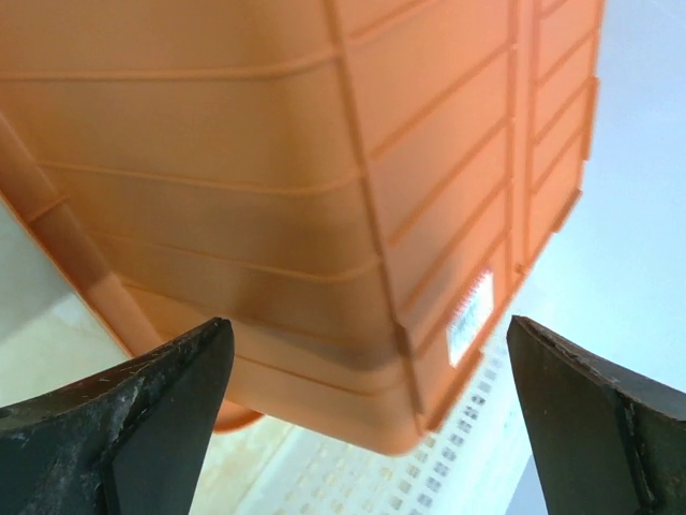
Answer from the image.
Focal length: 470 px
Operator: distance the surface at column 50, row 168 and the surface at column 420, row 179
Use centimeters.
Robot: 10.9 cm
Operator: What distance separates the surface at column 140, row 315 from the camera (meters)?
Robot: 0.188 m
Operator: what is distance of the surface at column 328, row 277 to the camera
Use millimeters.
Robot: 118 mm
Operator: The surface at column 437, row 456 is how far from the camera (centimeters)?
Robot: 28.8 cm
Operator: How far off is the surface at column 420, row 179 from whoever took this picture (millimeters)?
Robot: 127 mm
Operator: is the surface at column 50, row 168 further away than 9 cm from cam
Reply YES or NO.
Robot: YES
